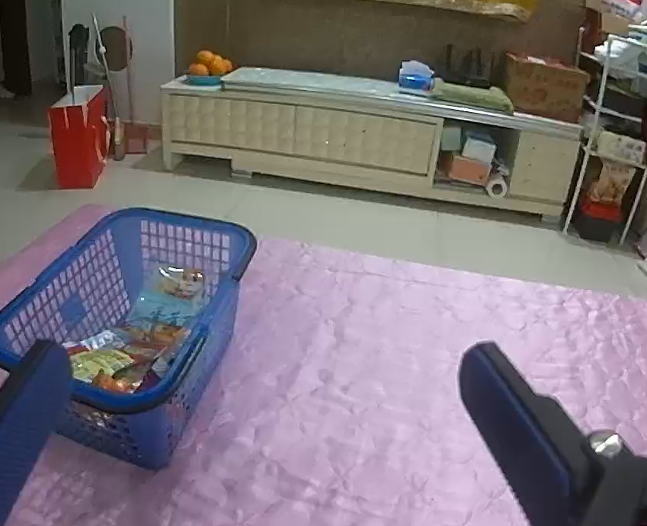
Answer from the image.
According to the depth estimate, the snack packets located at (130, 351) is 18.2 inches from the camera.
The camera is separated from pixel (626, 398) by 18.5 inches.
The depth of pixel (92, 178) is 68.0 inches.
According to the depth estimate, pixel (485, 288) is 25.6 inches from the camera.
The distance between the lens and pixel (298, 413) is 17.5 inches.
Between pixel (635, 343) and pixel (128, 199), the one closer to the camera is pixel (635, 343).
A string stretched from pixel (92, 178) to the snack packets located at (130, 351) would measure 60.2 inches.
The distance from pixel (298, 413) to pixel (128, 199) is 58.7 inches.
